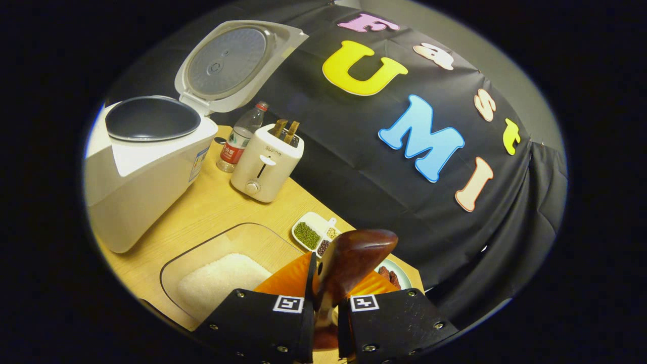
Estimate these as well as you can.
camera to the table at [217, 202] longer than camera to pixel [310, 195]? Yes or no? No
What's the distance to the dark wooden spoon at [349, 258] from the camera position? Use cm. ~6.0 centimetres
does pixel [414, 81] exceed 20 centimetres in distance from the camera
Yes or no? Yes
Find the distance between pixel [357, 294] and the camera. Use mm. ~73 millimetres
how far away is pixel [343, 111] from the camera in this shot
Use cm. ~57.1 centimetres
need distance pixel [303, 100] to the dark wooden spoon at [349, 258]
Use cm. ~66.6 centimetres
